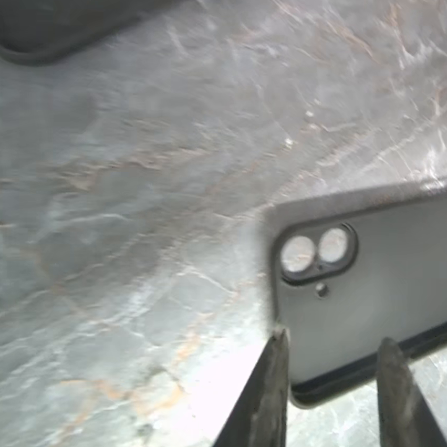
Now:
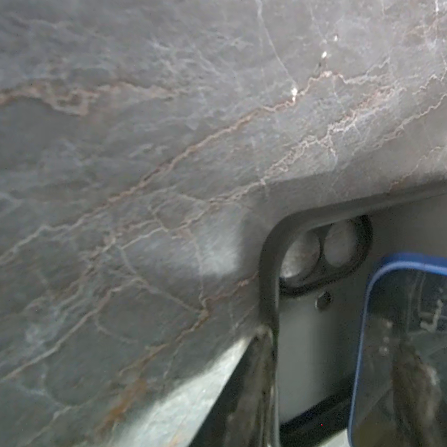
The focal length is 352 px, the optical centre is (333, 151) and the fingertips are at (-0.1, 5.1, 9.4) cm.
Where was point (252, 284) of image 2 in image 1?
[267, 276]
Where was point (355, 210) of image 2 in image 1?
[341, 222]
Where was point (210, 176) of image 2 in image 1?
[234, 202]
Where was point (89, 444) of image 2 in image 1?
[166, 373]
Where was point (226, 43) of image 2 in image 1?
[240, 117]
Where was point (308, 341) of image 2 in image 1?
[312, 322]
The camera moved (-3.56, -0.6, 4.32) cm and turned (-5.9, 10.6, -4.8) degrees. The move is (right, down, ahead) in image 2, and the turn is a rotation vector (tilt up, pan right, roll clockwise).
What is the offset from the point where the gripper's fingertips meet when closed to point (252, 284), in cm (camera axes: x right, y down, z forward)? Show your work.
Match in image 1: (267, 276)
Lens distortion: small
With the camera's turn undone = (267, 276) rotated by (5.9, -10.6, 4.8) degrees = (190, 233)
Parallax in x = 190 - 252 = -62 px
Pixels from centre = 190 - 333 = -143 px
Depth = (focal length × move right - pixels from centre × move ahead) / parallax = (352 × (-3.56) - (-143) × 4.32) / (-62) = (-1253.12 - (-617.76)) / (-62) = -635.36 / (-62) = 10.2 cm
Right of the camera ≈ -2.3 cm
Down from the camera ≈ 3.6 cm
Offset = (right, down, depth) - fingertips = (-2.3, 3.6, 10.2) - (-0.1, 5.1, 9.4) = (-2.2, -1.5, 0.8) cm
Between the fingers? maybe
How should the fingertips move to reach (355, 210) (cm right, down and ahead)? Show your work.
Match in image 1: (341, 222)
Lens distortion: small
With the camera's turn undone = (341, 222) rotated by (5.9, -10.6, 4.8) degrees = (271, 183)
Parallax in x = 271 - 355 = -84 px
Pixels from centre = 271 - 333 = -62 px
Depth = (focal length × move right - pixels from centre × move ahead) / parallax = (352 × (-3.56) - (-62) × 4.32) / (-84) = (-1253.12 - (-267.84)) / (-84) = -985.28 / (-84) = 11.7 cm
Right of the camera ≈ 0.7 cm
Down from the camera ≈ 1.8 cm
Offset = (right, down, depth) - fingertips = (0.7, 1.8, 11.7) - (-0.1, 5.1, 9.4) = (0.8, -3.3, 2.3) cm
Between the fingers? no
